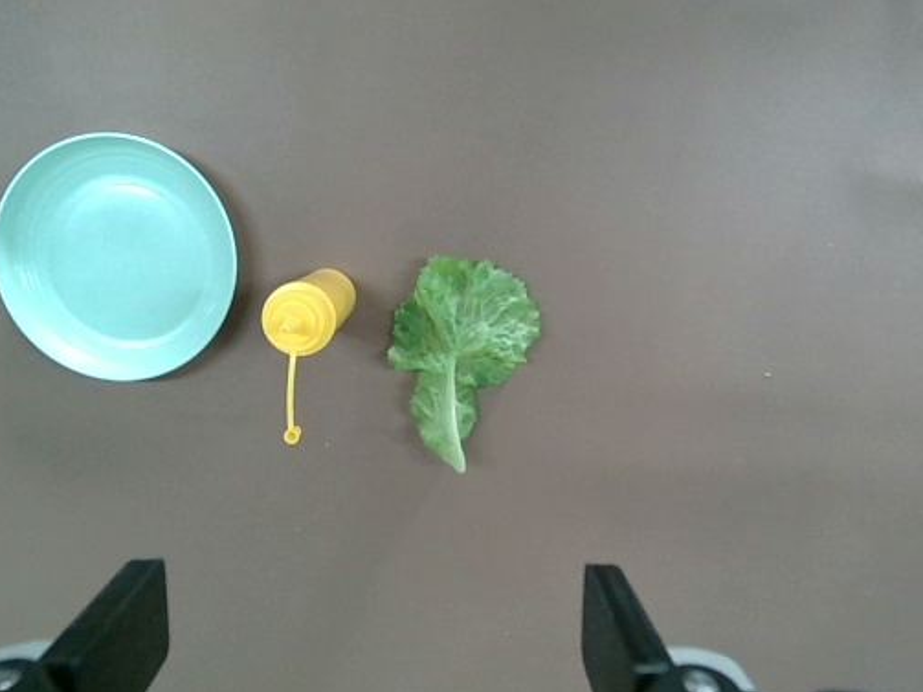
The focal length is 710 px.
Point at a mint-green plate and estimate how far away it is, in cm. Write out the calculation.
Location: (112, 235)
Edges: (114, 133), (114, 379)
Apparent size = 379 - 133 = 246 px
Physical size: about 20.0 cm
Depth = focal length * physical size / apparent size = 710 * 20.0 / 246 = 57.7 cm
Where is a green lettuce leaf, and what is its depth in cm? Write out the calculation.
Location: (467, 327)
Edges: (415, 418), (498, 268)
Apparent size = sqrt((498 - 415)^2 + (418 - 268)^2) = 171 px
Physical size: about 14.1 cm
Depth = focal length * physical size / apparent size = 710 * 14.1 / 171 = 58.5 cm
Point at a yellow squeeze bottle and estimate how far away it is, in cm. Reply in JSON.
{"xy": [307, 309], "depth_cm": 44.8}
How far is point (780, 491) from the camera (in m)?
0.616
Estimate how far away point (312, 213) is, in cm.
58.5
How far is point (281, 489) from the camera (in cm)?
62.5
